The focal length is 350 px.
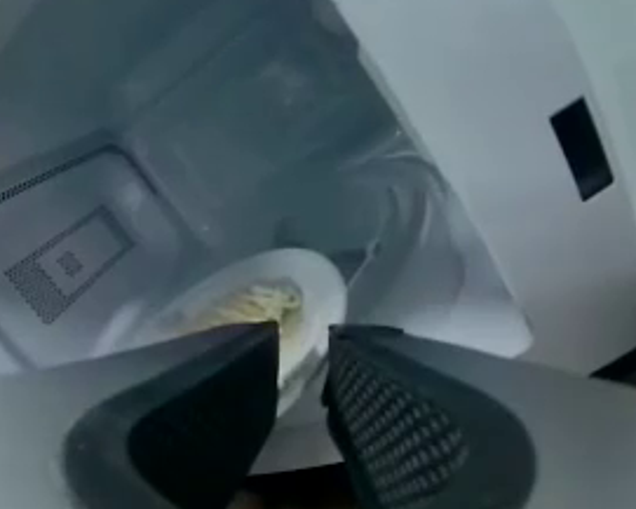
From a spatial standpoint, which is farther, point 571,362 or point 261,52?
point 261,52

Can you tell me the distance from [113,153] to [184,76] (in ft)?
0.38

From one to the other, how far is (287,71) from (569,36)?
28.5 cm

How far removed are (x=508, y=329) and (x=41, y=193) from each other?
1.103ft

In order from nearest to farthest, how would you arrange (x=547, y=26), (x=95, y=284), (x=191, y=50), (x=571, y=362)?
1. (x=547, y=26)
2. (x=571, y=362)
3. (x=191, y=50)
4. (x=95, y=284)

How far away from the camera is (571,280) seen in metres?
0.09

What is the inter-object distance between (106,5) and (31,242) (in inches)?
9.07

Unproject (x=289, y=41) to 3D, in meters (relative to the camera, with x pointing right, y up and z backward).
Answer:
(-0.025, 0.188, -0.275)

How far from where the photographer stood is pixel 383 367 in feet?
0.30

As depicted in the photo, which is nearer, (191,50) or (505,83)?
(505,83)

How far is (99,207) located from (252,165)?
0.17 meters

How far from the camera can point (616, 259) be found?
83 millimetres

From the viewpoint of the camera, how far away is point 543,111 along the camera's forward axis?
0.214ft

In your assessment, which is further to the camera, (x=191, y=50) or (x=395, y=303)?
(x=191, y=50)

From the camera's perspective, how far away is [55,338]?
0.813ft

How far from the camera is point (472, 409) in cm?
7.1

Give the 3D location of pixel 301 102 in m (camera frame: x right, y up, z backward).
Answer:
(-0.015, 0.144, -0.315)

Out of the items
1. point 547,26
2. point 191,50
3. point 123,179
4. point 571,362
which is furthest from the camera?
point 123,179

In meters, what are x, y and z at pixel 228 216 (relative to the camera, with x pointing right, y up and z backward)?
(-0.100, 0.040, -0.392)

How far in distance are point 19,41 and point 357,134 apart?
28.6 centimetres

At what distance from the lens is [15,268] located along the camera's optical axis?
23.5cm

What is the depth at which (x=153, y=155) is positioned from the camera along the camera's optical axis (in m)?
0.36

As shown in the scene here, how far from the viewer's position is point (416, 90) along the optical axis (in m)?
0.07
